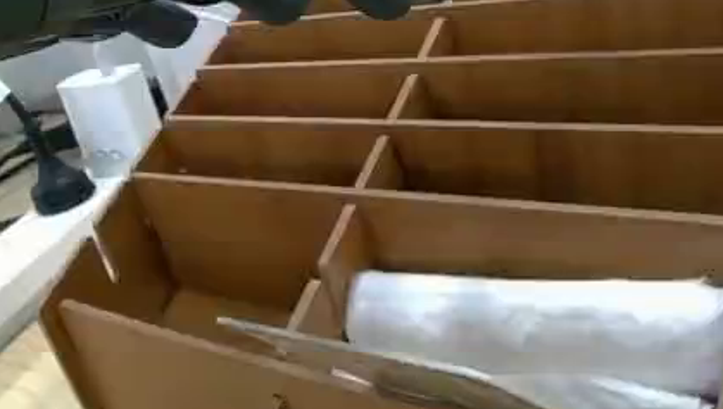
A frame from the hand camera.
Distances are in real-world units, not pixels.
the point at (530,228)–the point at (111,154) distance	0.321 m
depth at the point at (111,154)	0.442 m
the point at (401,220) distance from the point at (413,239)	0.007 m
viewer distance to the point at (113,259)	0.264 m
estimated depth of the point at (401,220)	0.210 m
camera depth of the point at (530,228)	0.190 m
